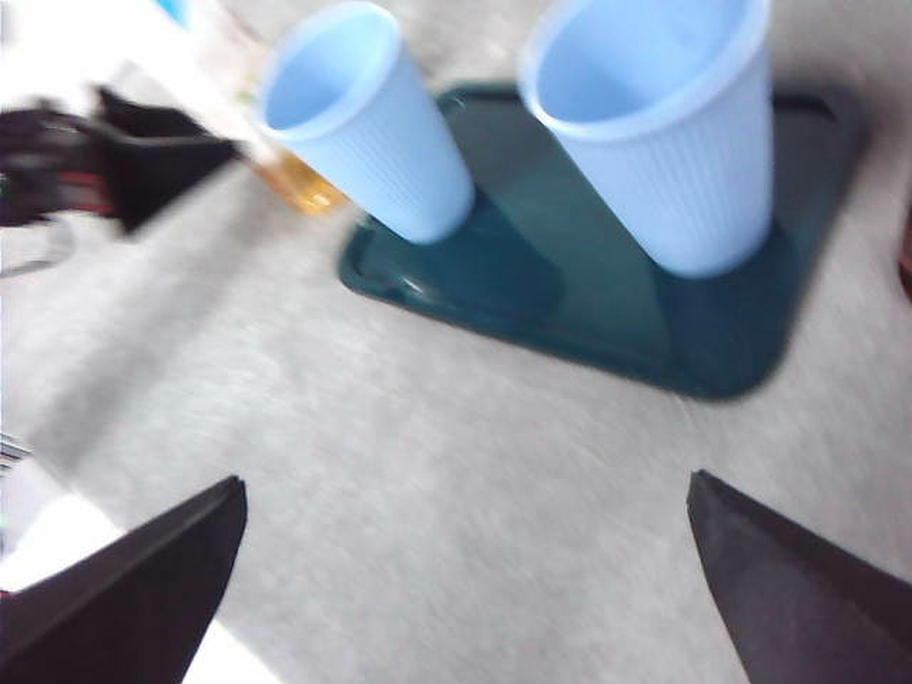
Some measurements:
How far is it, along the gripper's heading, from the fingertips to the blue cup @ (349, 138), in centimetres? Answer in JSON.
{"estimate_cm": 21.9}
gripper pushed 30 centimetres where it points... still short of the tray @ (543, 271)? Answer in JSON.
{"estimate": false}
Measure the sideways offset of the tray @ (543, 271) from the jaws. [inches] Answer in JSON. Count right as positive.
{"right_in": 1.6}
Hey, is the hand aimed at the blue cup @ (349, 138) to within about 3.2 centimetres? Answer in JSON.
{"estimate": false}
